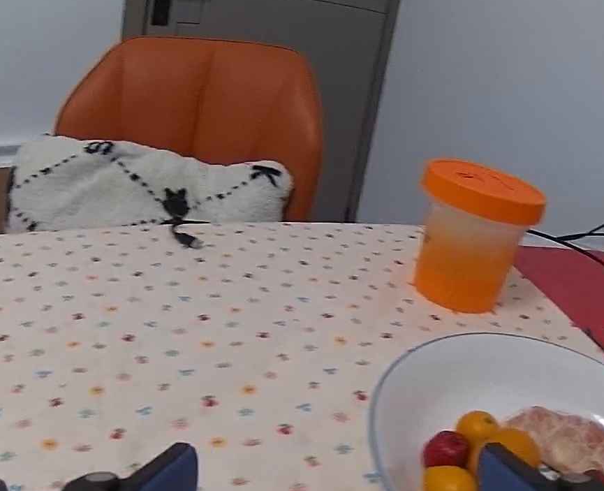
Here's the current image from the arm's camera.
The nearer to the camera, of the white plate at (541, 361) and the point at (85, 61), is the white plate at (541, 361).
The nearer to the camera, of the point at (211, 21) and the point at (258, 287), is the point at (258, 287).
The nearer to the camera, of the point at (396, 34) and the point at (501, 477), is the point at (501, 477).
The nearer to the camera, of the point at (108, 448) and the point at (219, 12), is the point at (108, 448).
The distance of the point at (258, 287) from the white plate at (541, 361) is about 21.8 cm.
